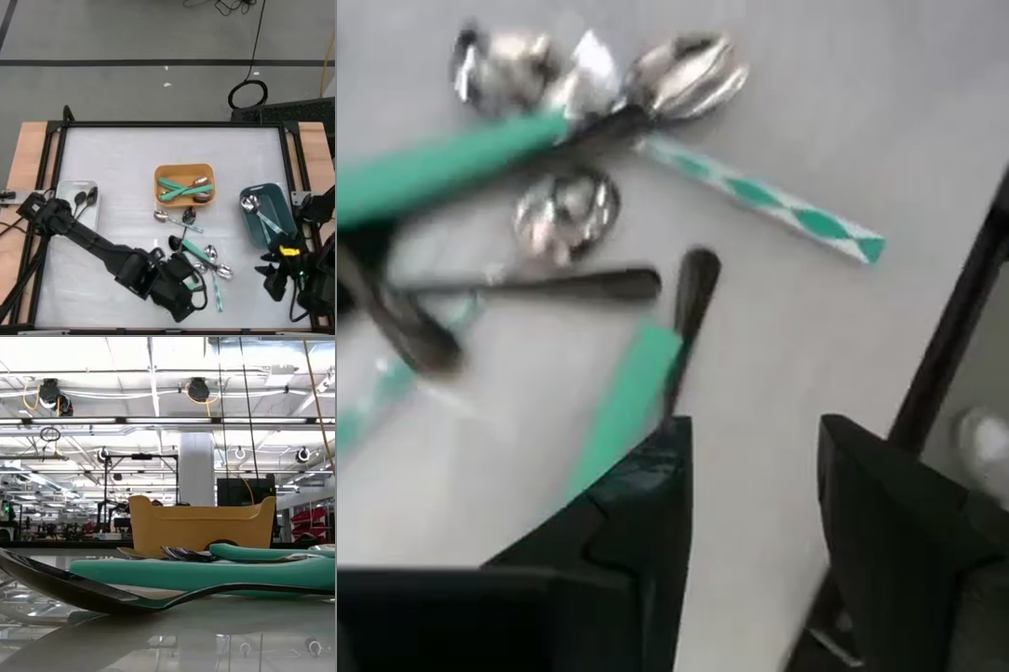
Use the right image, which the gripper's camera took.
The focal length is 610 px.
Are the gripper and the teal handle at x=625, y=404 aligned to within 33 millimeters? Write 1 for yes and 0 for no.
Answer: 0
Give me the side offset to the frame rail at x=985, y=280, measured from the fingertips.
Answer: Approximately 13.9 centimeters right.
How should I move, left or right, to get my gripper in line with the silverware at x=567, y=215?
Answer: Left, I think.
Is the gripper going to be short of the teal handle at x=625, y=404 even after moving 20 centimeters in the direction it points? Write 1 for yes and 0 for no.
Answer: 0
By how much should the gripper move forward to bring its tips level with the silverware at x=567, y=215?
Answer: 16.2 centimeters forward.
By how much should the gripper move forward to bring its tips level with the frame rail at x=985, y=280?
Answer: 20.4 centimeters in the pointing direction.
